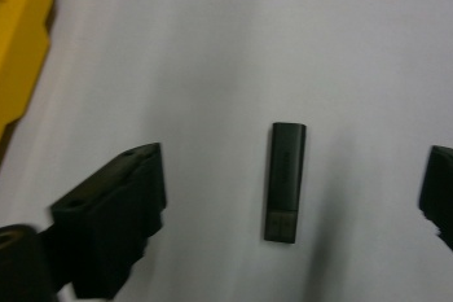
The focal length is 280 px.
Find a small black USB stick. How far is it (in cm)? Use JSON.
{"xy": [285, 179], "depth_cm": 14.4}
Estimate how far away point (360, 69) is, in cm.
16.0
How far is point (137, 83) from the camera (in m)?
0.169
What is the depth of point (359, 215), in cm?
14.5
